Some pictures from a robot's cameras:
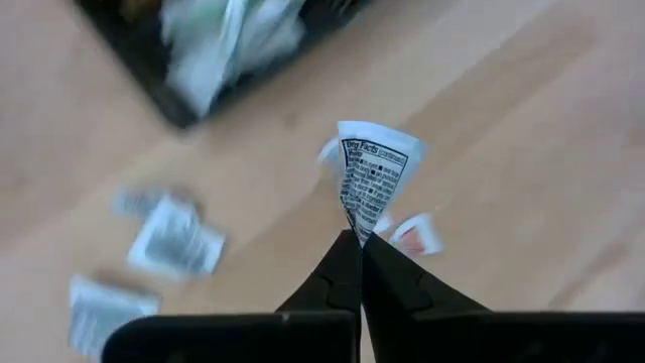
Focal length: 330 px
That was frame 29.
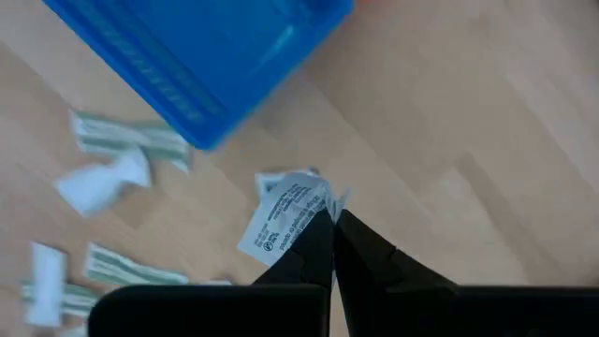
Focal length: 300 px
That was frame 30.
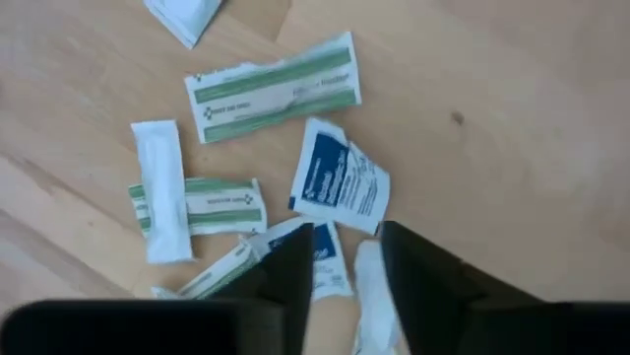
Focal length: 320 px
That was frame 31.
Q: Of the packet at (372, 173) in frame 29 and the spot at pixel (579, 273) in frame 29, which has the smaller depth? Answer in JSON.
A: {"result": "packet at (372, 173) in frame 29"}
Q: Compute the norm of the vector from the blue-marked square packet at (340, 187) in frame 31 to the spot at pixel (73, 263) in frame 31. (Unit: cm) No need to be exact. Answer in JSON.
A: {"result_cm": 20}
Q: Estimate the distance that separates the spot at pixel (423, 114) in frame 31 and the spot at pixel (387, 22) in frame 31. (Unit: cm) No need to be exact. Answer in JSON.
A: {"result_cm": 4}
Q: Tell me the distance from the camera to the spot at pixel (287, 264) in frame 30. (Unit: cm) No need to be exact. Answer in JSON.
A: {"result_cm": 7}
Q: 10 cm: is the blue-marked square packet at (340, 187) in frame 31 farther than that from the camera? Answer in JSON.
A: {"result": true}
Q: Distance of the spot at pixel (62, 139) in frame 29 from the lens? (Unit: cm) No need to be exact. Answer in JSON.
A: {"result_cm": 21}
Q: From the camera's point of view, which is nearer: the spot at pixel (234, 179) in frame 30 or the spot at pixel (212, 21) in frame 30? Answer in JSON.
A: {"result": "spot at pixel (212, 21) in frame 30"}
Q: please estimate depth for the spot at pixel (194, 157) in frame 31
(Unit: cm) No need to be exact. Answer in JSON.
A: {"result_cm": 17}
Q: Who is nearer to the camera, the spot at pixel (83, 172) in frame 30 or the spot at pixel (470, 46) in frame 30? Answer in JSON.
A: {"result": "spot at pixel (470, 46) in frame 30"}
